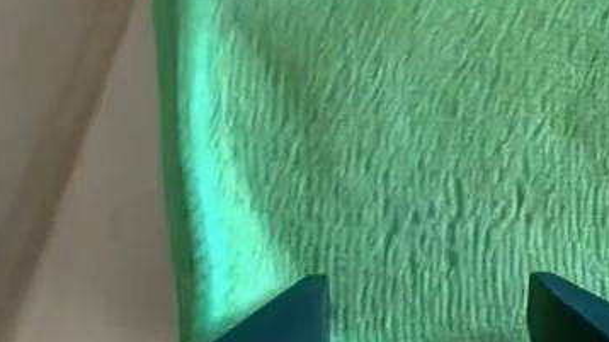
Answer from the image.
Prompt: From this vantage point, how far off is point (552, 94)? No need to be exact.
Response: Estimated at 11 centimeters.

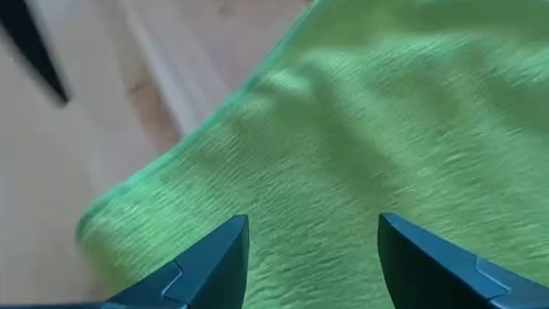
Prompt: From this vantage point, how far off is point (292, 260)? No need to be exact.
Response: Estimated at 12 centimeters.

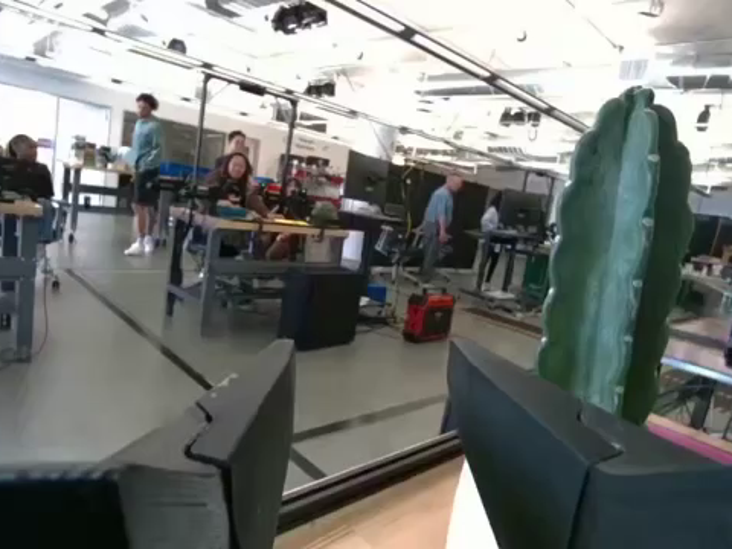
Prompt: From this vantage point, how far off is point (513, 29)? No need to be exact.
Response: Estimated at 385 centimeters.

